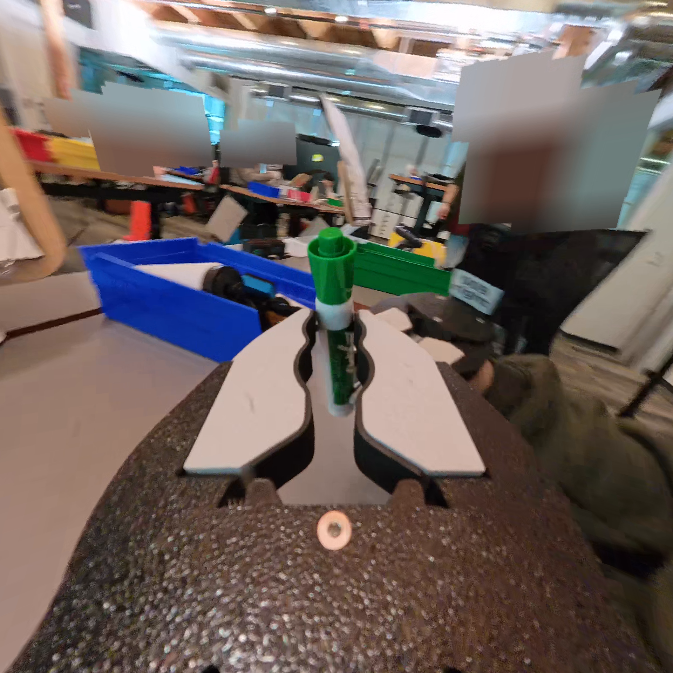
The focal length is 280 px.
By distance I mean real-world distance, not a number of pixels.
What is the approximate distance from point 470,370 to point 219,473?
0.571 feet

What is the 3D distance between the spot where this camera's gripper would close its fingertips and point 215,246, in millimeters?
498

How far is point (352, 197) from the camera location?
1101mm

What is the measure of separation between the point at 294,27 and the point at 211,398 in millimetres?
7199

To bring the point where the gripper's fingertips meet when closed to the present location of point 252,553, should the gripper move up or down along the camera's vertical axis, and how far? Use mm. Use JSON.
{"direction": "down", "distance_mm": 46}

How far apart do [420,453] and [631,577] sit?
0.34m

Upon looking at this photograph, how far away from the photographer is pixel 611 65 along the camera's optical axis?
2.52m

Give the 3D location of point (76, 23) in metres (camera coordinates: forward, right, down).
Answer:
(4.821, -4.432, -5.348)

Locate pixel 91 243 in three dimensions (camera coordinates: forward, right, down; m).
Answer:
(2.739, -2.378, -0.899)

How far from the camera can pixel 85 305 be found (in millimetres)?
447

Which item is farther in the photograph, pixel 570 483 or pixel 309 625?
pixel 570 483

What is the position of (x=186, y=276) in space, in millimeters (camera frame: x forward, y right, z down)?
(363, -193, -78)

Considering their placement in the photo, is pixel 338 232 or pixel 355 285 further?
pixel 355 285

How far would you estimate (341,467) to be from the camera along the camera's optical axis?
28.5cm

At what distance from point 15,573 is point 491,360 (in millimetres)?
400

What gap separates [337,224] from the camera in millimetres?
4934

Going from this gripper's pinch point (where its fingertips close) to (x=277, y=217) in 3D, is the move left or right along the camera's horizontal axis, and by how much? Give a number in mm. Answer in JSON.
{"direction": "left", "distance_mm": 772}

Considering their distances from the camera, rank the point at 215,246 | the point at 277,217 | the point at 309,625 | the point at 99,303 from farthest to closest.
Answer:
the point at 277,217, the point at 215,246, the point at 99,303, the point at 309,625

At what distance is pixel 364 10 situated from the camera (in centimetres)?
282.7

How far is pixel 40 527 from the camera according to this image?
7.57 inches

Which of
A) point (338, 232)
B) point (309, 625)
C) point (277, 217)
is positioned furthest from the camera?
point (277, 217)

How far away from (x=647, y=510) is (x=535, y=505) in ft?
1.11

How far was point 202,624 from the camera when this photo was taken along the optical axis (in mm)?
39

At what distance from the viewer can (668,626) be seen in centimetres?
18.4

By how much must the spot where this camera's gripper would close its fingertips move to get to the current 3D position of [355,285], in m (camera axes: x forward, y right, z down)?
(0.687, 0.056, -0.139)

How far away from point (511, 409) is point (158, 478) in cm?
30.2

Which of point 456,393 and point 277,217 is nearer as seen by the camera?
point 456,393
